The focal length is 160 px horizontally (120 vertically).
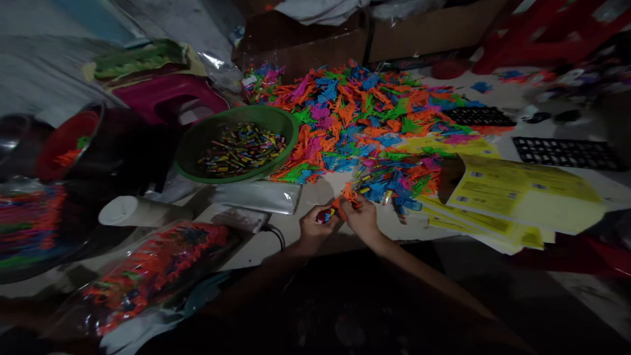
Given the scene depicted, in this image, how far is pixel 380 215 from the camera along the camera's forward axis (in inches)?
15.91

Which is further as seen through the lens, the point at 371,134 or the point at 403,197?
the point at 371,134

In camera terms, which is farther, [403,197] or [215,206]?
[215,206]

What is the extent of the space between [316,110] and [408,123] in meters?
0.296

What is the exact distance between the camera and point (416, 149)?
1.578 ft

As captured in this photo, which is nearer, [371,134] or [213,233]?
[213,233]

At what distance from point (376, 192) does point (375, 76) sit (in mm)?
759

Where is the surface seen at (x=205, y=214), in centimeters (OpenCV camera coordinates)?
(-30.5, 14.4, 46.3)

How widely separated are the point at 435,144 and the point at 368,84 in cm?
32.6

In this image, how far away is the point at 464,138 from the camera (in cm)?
47.1

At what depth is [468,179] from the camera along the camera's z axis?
14.18 inches

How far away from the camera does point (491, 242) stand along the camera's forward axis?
1.134 ft

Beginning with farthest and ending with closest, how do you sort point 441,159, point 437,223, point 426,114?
point 426,114 → point 441,159 → point 437,223

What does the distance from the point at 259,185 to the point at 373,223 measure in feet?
1.135

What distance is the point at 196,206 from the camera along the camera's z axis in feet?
1.587

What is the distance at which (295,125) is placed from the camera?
0.411 metres

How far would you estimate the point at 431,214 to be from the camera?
1.262 feet

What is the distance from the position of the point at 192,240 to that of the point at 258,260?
6.42 inches

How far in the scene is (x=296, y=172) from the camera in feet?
1.591

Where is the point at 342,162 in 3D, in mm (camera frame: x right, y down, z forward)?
(106, -64, 488)

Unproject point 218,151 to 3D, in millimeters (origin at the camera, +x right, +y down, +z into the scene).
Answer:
(-286, -110, 494)

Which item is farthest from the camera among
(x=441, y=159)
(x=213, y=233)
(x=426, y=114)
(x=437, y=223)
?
(x=426, y=114)

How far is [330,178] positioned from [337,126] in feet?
0.710
